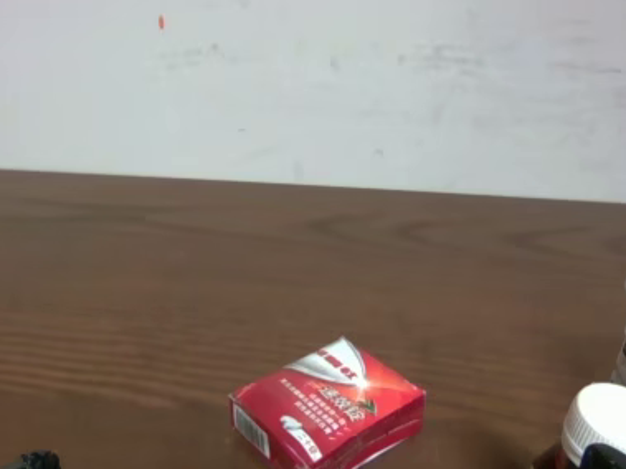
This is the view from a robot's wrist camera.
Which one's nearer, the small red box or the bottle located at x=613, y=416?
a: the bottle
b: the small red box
a
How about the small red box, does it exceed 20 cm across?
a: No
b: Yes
a
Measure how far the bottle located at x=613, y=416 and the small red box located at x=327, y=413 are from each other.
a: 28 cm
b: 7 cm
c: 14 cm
c
